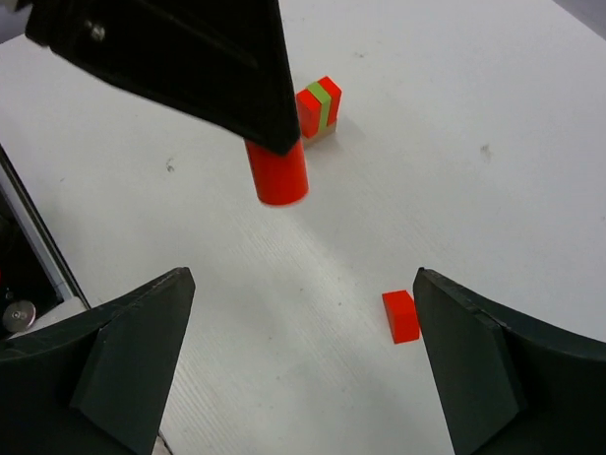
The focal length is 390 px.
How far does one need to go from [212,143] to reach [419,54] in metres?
0.28

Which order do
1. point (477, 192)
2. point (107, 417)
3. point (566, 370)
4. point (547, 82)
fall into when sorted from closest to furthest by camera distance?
point (566, 370) → point (107, 417) → point (477, 192) → point (547, 82)

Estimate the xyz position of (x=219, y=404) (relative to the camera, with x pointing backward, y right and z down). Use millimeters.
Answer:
(-341, -73, 156)

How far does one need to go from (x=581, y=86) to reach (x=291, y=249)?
0.42 m

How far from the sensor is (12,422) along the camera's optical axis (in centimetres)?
6.1

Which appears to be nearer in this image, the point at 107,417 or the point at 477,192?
the point at 107,417

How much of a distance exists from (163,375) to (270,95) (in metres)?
0.10

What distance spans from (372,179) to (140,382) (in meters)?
0.35

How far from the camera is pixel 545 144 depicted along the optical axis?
446mm

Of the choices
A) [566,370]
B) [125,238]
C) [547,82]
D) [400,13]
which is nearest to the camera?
[566,370]

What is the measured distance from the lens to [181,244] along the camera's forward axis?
39.3 centimetres

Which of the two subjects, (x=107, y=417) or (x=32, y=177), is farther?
(x=32, y=177)

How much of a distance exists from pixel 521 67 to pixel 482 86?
65mm

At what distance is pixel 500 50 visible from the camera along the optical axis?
496 mm

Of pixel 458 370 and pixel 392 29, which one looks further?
pixel 392 29

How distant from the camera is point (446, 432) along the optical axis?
33.7cm

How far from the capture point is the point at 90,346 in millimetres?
80

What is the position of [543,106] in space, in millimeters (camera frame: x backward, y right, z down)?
(-466, 292, -146)

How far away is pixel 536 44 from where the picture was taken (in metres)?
0.50

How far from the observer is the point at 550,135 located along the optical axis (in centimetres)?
45.1

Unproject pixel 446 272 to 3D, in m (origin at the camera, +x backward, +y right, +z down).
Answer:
(-0.389, 0.144, 0.045)

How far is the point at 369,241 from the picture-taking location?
1.307ft

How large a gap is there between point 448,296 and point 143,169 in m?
0.39
